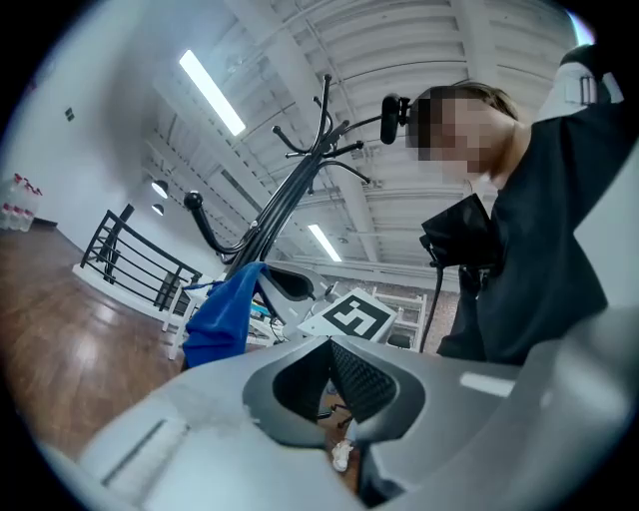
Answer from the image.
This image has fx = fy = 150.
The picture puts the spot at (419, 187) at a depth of 1.74 m.
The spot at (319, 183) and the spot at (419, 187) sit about 1.54 m from each other.
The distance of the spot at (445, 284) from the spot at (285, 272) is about 3.61 m.
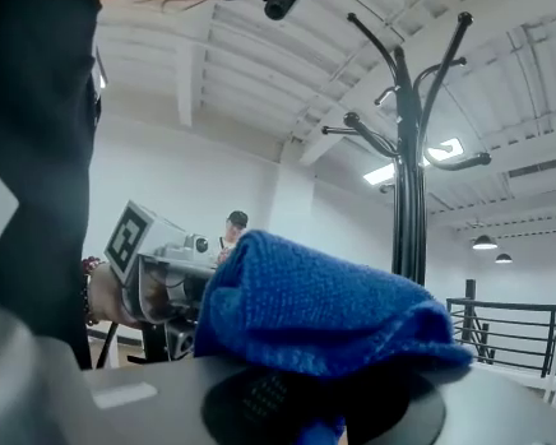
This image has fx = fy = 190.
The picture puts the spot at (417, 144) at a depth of 0.28 m.
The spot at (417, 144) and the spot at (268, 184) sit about 2.48 m from each other.
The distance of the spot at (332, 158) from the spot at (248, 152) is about 1.34 m.
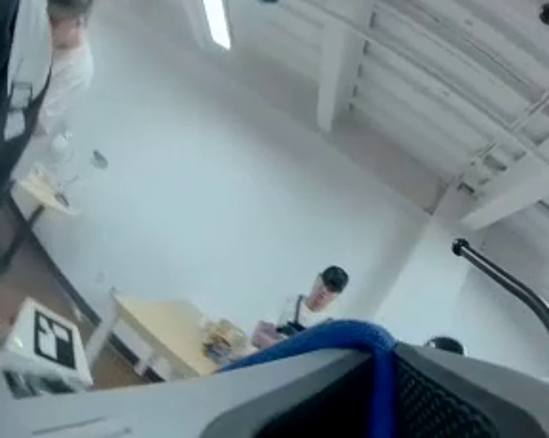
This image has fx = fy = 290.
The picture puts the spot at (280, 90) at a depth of 2.79 m.
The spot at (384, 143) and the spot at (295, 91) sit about 1.03 m from each other.
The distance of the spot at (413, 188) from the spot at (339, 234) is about 0.83 m.
